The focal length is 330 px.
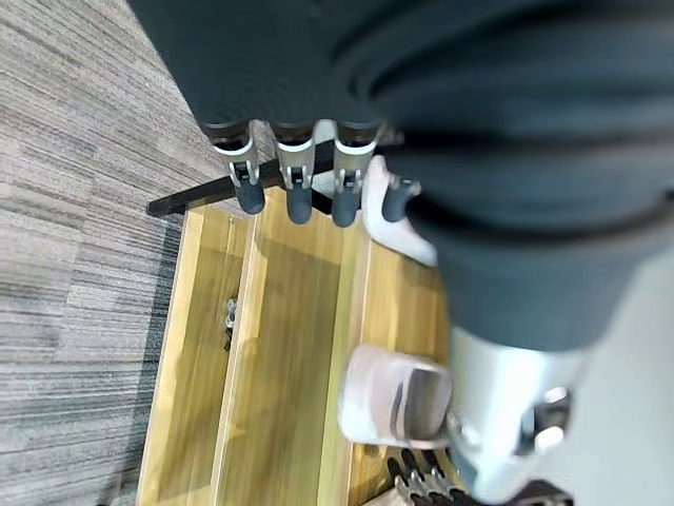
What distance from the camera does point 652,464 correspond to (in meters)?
0.342

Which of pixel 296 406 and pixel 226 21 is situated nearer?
pixel 226 21

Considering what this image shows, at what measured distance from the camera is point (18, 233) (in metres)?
0.446

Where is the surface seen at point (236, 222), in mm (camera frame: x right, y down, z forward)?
(-198, -93, 604)

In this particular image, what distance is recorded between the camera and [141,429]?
1.880ft

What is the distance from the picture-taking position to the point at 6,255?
437mm

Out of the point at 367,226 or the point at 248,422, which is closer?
the point at 367,226

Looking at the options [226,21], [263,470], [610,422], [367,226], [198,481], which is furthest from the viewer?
[198,481]

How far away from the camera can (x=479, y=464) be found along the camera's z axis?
7.3 cm

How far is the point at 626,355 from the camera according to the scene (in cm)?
37.0

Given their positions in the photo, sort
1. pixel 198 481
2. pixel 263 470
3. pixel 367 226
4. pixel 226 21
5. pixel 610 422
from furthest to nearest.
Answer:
1. pixel 198 481
2. pixel 263 470
3. pixel 610 422
4. pixel 367 226
5. pixel 226 21

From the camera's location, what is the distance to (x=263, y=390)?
44.1 cm

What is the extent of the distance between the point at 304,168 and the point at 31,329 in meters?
0.538

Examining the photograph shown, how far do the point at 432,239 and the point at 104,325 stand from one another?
2.037 feet

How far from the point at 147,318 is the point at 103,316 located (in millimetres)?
67

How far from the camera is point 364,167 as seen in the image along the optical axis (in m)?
0.135

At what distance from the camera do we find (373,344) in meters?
0.329

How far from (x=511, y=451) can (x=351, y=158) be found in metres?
0.106

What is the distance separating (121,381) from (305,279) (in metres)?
0.359

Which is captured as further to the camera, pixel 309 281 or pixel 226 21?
pixel 309 281

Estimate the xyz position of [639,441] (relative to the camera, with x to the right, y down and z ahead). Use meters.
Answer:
(0.324, 0.183, 0.351)

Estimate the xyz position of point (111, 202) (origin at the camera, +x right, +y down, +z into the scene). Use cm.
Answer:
(-37.9, -11.5, 53.3)

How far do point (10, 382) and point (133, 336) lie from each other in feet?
0.522
